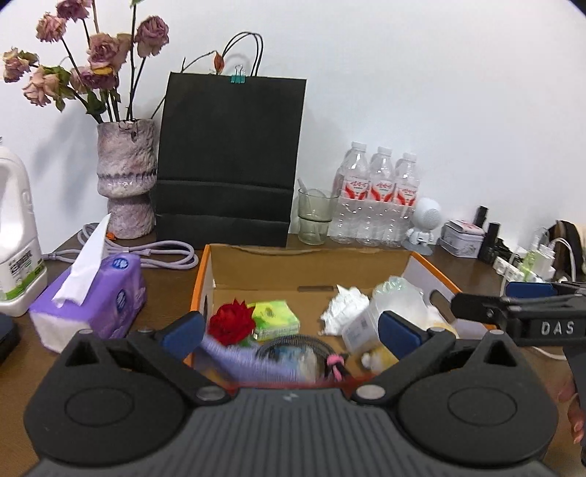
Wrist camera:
Operator: How far away from the viewer does the spot at (374, 18) sit? Measure in cm. Leave out the unit.
Robot: 44.2
Operator: What's the distance to the spot at (419, 41) from the camera position? Measure in cm. Leave out the unit.
Robot: 46.8
Operator: quick check: the spot at (222, 320) or the spot at (165, 246) closer to cam?
Robot: spot at (222, 320)
Operator: If I drew a straight line from the spot at (374, 18) to the spot at (165, 246), how long would it be? Measure in cm. Leave out the unit.
Robot: 66.7
Operator: Depth to the spot at (249, 82), please. Measure in cm. Leave out the unit.
Robot: 41.5
Operator: The spot at (249, 82) from the spot at (224, 126), distance? Measure in cm. Leave out the unit.
Robot: 9.3
Operator: the camera and the spot at (275, 129) less than 20 cm apart? (yes/no)
Robot: No
